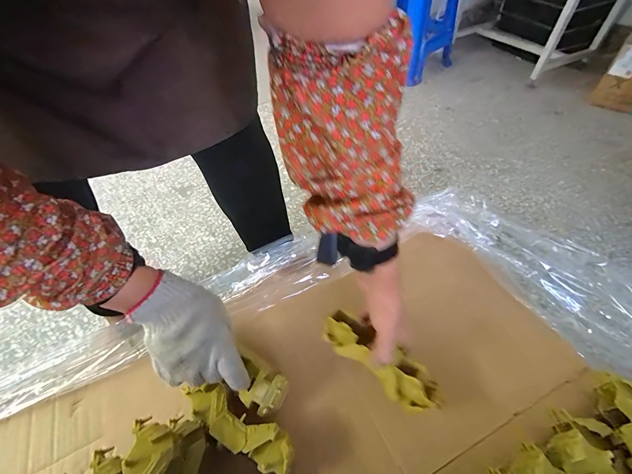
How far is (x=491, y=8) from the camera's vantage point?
5.970ft

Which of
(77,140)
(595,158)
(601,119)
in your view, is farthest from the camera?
(601,119)

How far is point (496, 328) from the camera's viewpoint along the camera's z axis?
0.54 meters

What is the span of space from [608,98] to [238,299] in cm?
179.2

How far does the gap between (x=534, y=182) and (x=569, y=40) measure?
1188 millimetres

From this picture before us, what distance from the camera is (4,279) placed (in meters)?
0.24

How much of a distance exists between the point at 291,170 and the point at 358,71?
119 mm

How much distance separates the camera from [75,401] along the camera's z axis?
1.470 feet

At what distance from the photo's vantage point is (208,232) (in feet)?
3.11

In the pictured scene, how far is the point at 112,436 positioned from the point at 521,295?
26.35 inches

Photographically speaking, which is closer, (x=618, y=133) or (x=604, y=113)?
(x=618, y=133)

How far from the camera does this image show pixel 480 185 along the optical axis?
3.393ft

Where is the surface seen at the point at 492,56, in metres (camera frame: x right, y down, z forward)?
(1.053, -1.073, 1.750)

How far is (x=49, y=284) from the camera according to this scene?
0.26 m

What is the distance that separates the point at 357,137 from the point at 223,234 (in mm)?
763

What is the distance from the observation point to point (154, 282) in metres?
0.34

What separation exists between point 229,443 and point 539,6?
2220 mm

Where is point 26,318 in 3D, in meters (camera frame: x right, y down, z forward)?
(-0.759, 0.215, 0.772)

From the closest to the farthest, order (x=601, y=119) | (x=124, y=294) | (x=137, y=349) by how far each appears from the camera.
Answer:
(x=124, y=294) < (x=137, y=349) < (x=601, y=119)

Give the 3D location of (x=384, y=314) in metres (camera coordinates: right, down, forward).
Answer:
(0.081, 0.093, 0.351)

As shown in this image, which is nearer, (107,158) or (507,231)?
(107,158)

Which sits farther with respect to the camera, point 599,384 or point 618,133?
point 618,133

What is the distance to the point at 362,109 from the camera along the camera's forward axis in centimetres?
24.6
